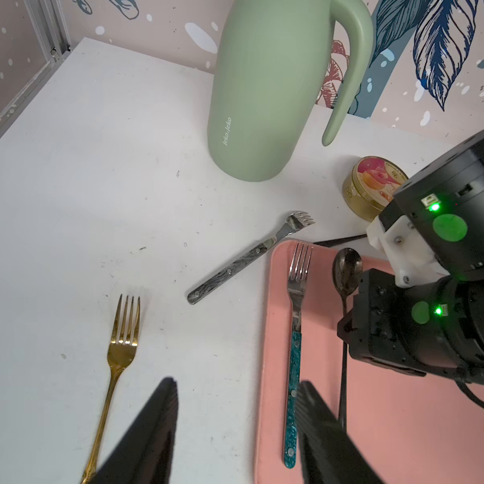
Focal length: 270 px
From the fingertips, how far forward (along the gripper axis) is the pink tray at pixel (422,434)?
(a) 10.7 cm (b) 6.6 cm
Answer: a
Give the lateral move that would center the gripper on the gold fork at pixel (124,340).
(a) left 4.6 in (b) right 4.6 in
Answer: a
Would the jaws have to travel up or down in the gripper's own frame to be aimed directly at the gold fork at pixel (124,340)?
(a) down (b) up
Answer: a
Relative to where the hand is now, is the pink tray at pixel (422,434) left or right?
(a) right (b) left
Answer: a
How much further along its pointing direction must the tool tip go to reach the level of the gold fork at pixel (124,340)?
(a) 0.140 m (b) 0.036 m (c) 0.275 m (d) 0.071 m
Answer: a
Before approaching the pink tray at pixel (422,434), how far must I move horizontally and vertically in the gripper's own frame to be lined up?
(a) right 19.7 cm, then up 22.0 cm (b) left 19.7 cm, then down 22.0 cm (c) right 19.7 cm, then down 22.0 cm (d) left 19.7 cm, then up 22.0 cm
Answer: c
